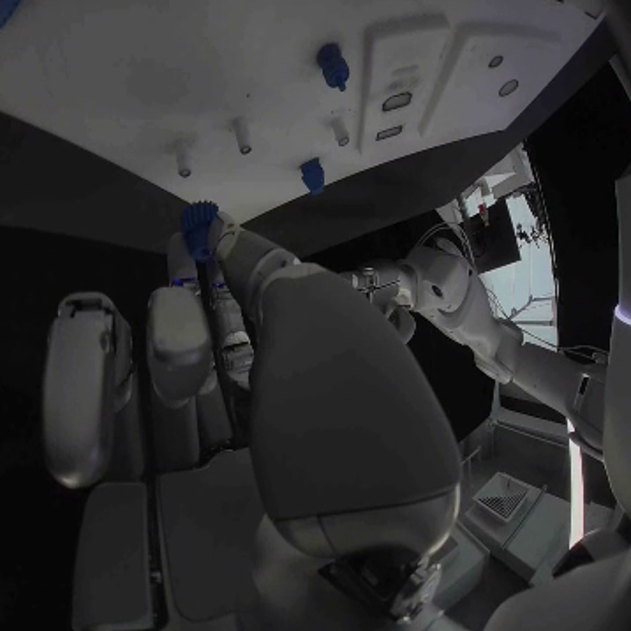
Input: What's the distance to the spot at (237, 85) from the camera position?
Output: 3.9 inches, roughly.
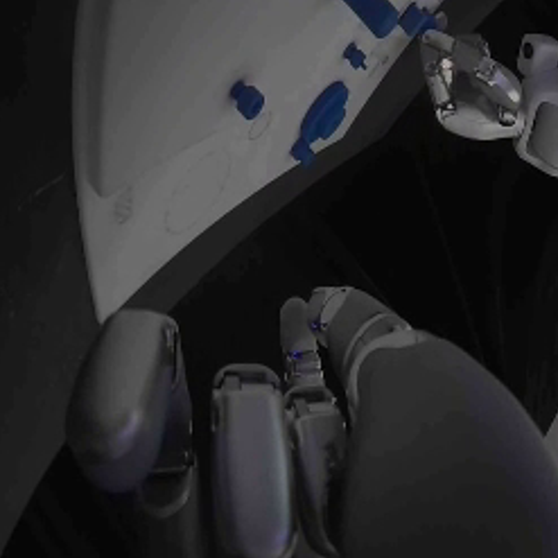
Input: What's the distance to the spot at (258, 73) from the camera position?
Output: 6.4 inches, roughly.
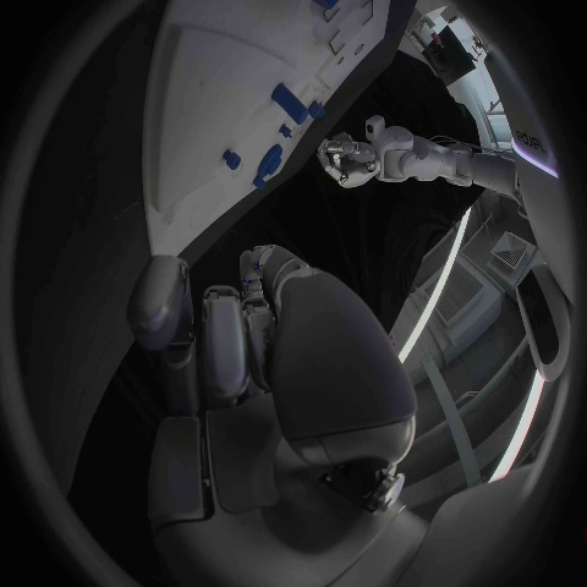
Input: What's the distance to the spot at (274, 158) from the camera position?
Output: 10.5 inches, roughly.
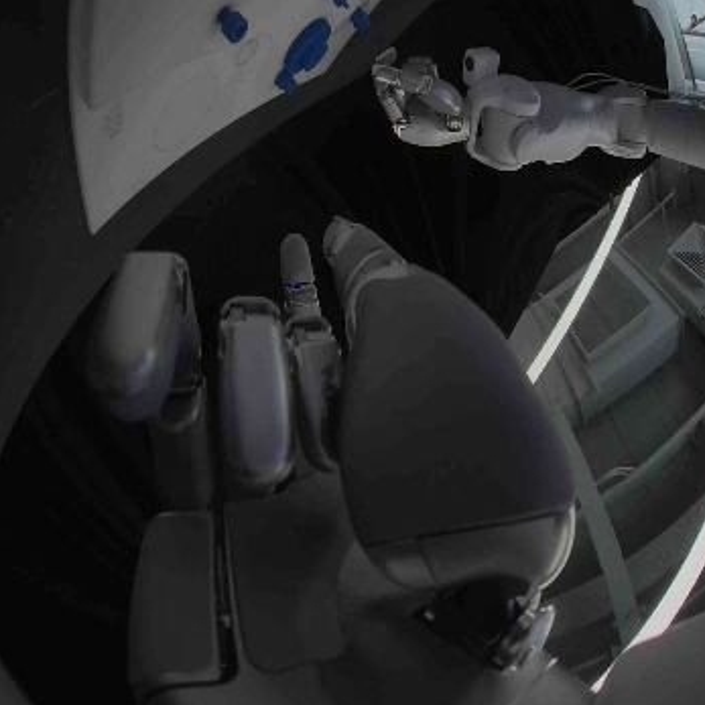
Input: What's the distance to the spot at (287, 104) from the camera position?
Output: 13.6 inches, roughly.
